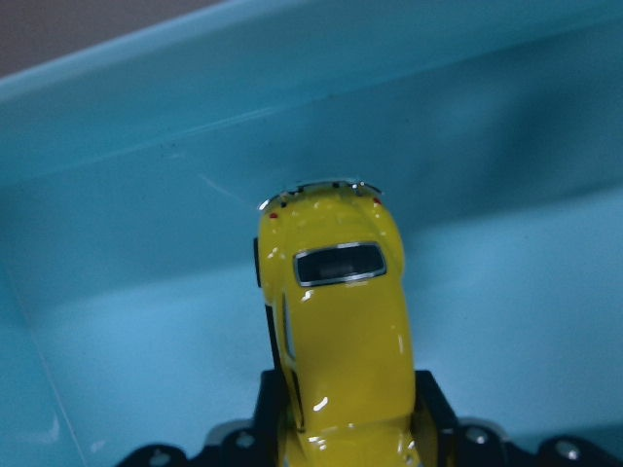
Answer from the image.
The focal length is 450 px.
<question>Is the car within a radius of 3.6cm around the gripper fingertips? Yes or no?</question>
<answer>no</answer>
